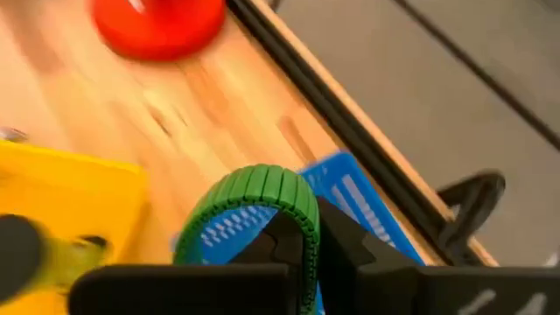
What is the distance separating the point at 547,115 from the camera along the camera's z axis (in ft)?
4.865

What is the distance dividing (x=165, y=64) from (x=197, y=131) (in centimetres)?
9.3

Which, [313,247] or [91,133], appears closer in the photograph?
[313,247]

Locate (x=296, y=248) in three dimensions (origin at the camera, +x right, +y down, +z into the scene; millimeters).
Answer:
(3, 20, 66)

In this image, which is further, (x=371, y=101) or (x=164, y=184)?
(x=371, y=101)

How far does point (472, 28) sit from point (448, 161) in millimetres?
940

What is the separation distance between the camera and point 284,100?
315mm

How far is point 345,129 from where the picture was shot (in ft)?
0.986

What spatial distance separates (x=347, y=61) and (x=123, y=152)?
4.401 feet

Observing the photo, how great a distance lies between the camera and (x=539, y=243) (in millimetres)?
1200

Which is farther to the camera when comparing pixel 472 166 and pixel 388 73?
pixel 388 73

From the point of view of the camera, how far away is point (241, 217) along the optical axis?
0.242 meters

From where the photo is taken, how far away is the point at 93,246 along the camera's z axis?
0.226 m

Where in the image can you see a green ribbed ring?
[254, 188]

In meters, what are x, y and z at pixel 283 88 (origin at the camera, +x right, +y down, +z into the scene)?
(0.002, -0.081, 0.321)

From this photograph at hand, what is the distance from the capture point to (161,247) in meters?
0.246

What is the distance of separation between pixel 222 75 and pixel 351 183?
18.7 centimetres

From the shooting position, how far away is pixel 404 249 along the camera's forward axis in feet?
0.721
